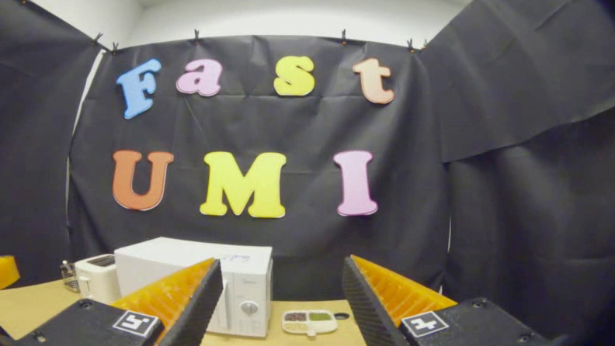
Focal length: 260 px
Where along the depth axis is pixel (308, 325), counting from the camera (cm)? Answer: around 61.3 centimeters
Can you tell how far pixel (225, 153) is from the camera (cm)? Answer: around 102.2 centimeters
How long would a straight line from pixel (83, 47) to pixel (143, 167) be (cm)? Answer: around 102.1 centimeters
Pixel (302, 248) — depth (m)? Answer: around 0.973 meters
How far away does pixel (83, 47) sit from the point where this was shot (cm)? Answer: around 82.6 centimeters
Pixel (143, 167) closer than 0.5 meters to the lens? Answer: no
